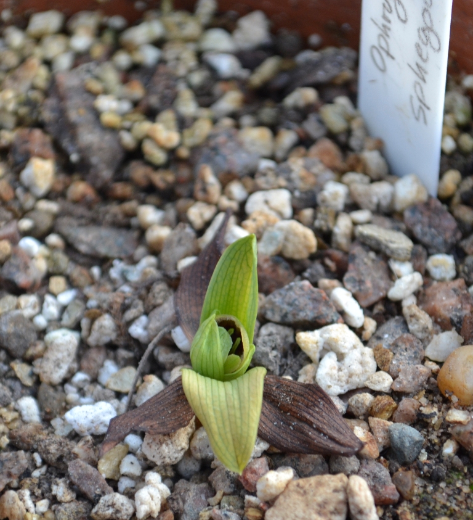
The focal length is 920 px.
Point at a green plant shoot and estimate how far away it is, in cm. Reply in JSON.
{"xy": [228, 359], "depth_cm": 16.3}
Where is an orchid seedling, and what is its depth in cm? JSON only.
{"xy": [231, 375], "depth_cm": 16.2}
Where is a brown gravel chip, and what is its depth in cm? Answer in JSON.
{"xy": [81, 128], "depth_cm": 20.6}
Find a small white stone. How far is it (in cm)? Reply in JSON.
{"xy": [345, 371], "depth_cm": 16.9}
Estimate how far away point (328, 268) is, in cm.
19.0
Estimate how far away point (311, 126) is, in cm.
20.9
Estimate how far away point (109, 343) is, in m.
0.18
